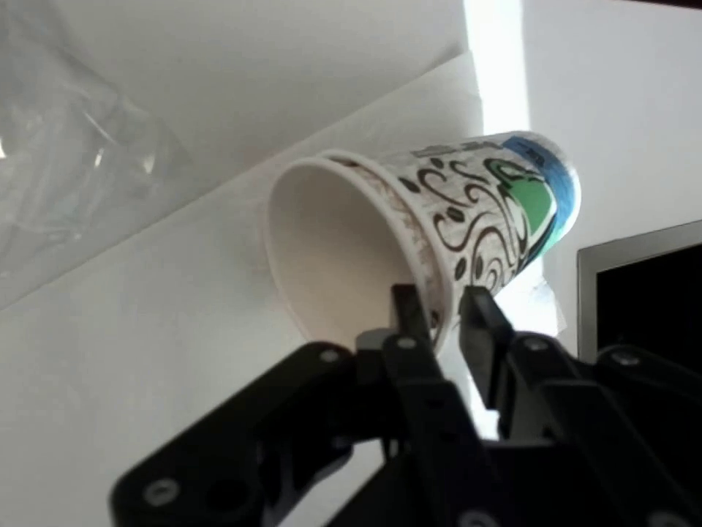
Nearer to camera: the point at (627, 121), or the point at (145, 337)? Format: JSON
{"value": "point at (145, 337)"}
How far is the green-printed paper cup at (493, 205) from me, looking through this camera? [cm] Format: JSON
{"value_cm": 18.8}
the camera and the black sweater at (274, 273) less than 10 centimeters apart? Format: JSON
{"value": null}
